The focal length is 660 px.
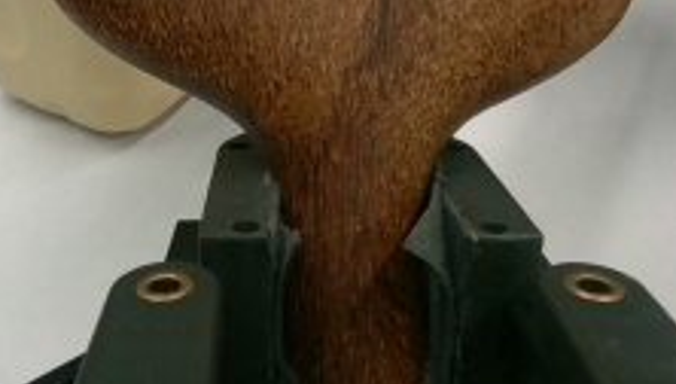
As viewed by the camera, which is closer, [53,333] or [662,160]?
[53,333]

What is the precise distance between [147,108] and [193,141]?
0.077 ft

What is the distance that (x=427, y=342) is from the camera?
8.8cm

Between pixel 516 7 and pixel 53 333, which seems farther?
pixel 53 333

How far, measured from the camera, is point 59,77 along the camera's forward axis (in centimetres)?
24.0

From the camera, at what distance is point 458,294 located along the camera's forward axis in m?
0.082

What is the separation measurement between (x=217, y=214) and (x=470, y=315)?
0.110 ft

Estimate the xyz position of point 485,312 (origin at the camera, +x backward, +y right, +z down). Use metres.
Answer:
(-0.080, 0.017, 0.014)

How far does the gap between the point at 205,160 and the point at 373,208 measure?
0.582 feet

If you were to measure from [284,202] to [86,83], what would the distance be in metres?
0.173

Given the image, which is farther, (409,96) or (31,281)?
(31,281)

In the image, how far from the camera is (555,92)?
0.990 ft

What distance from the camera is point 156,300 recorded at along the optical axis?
0.237 feet

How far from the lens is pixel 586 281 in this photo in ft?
0.259

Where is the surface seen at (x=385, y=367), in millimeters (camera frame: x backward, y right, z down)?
(-86, 6, 23)

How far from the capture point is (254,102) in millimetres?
90

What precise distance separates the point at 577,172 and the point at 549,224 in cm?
3.3

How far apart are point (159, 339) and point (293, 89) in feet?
0.128

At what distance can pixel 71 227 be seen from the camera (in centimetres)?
23.0

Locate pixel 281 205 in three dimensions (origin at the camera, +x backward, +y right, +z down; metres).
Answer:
(-0.091, -0.008, 0.002)

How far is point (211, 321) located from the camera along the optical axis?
0.069 metres

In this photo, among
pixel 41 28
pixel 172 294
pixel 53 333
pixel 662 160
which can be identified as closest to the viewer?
pixel 172 294

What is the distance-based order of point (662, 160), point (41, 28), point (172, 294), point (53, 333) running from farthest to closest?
point (662, 160) > point (41, 28) > point (53, 333) > point (172, 294)
